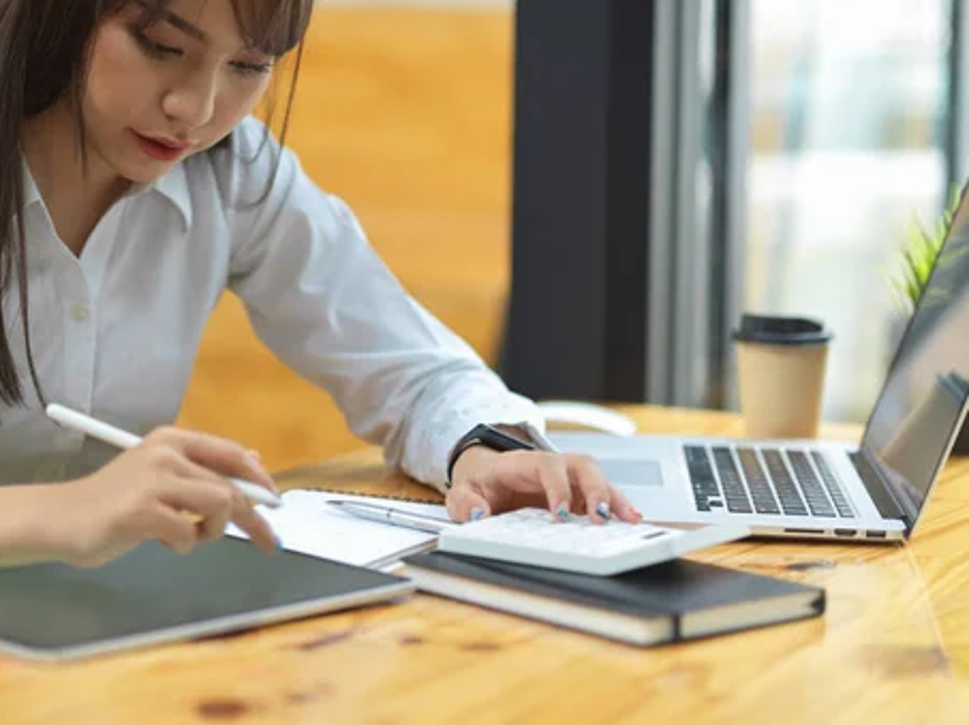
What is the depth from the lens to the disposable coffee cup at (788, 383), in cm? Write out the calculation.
Edges: (782, 315), (782, 439)
True size across the line of sight ≈ 11.1 cm
Apparent size = 439 − 315 = 124 px
Focal length ≈ 2990 px
Depth = focal length × true size / apparent size = 2990 × 11.1 / 124 = 267.7 cm
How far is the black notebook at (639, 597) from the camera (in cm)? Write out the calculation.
Edges: (416, 589), (825, 602)
True size across the line of sight ≈ 27.3 cm
Apparent size = √((825 − 416)² + (602 − 589)²) = 409 px
Depth = focal length × true size / apparent size = 2990 × 27.3 / 409 = 199.6 cm
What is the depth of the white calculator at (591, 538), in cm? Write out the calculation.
Edges: (437, 548), (747, 530)
True size across the line of sight ≈ 21.3 cm
Apparent size = √((747 − 437)² + (548 − 530)²) = 311 px
Depth = focal length × true size / apparent size = 2990 × 21.3 / 311 = 204.8 cm
